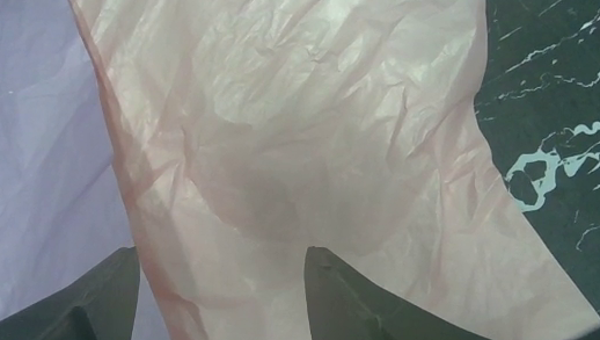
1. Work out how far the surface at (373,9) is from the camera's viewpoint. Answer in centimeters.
22.8 centimeters
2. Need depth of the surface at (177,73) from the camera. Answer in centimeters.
23.5 centimeters
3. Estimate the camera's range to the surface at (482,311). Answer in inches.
9.7 inches
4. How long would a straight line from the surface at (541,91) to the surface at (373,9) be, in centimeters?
9.4 centimeters
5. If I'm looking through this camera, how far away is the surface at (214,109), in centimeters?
23.6 centimeters
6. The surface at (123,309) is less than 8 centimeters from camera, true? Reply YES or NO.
NO
